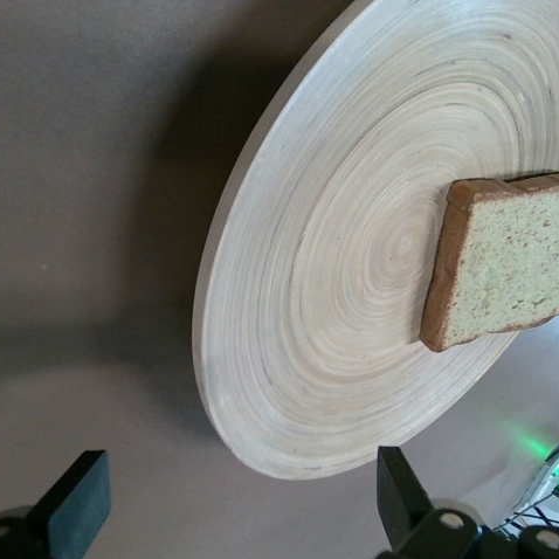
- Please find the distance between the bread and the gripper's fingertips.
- 22.9 centimeters
